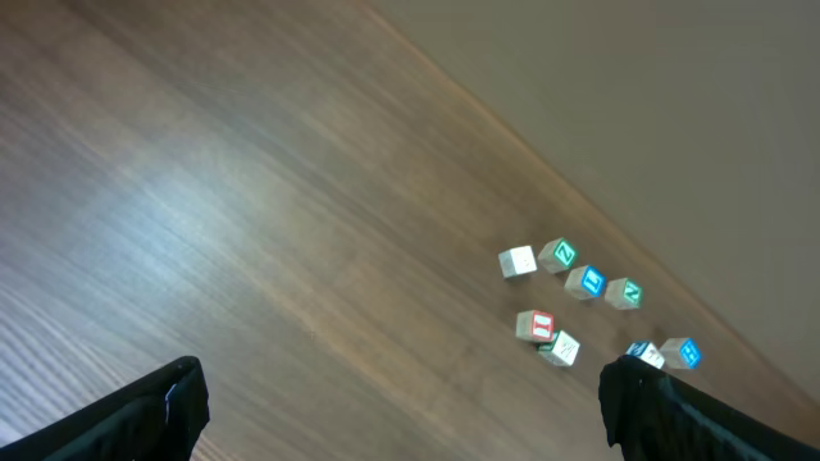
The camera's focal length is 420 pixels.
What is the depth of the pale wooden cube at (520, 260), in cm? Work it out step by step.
Real span ≈ 4.1 cm
Edge pixels: (501, 265), (534, 257)
Span in the image = √((534 − 501)² + (265 − 257)²) = 34 px
Distance = focal length × real span ÷ span in the image = 420 × 4.1 ÷ 34 = 50.6 cm
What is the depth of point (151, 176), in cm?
41.1
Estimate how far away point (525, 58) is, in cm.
49.8
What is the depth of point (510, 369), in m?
0.480
